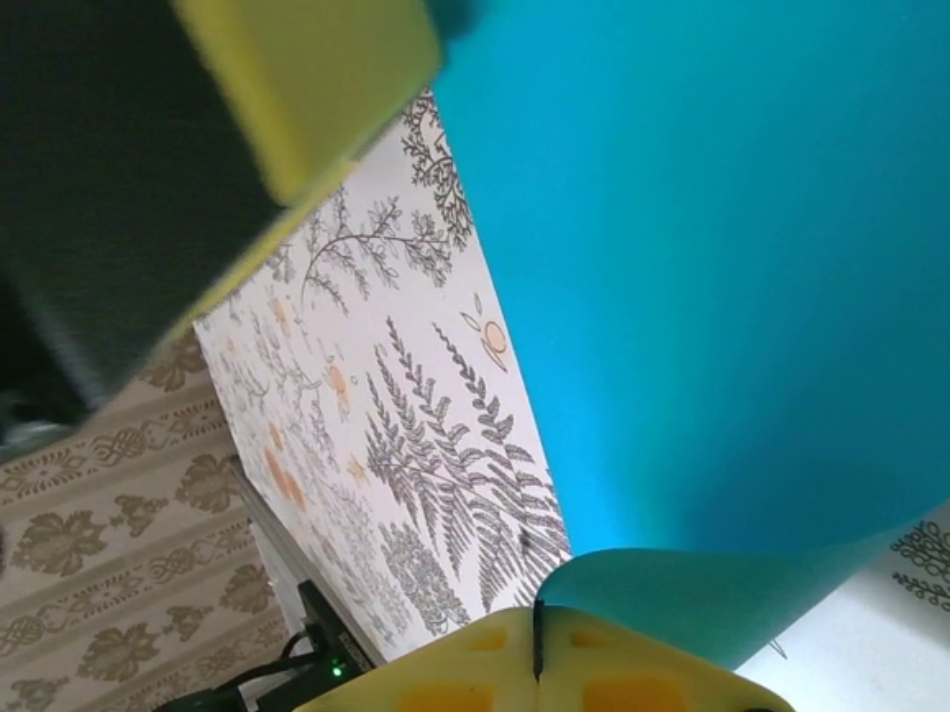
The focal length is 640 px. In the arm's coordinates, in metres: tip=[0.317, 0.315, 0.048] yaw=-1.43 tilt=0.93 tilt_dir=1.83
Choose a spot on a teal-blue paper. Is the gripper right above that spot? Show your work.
Teal-blue paper: at (763, 217)
Spot straight below the gripper: (697, 534)
Gap right in the picture ≈ 0.003 m
Gap up in the picture ≈ 0.056 m
Picture right, in the arm's axes = (cos(yaw), sin(yaw)) = (cos(-1.43), sin(-1.43)) = (0.140, -0.990)
Picture up, in the arm's axes = (-sin(yaw), cos(yaw)) = (0.990, 0.140)
Move = gap right × picture right + gap up × picture up = 0.003 × (0.140, -0.990) + 0.056 × (0.990, 0.140) = (0.056, 0.005) m
New position = tip + move = (0.317, 0.315) + (0.056, 0.005) = (0.373, 0.320) m
Length of the move = √(0.056² + 0.005²) = 0.056 m
Lined up (within 0.02 m)? 0.056 ≥ 0.02, so no
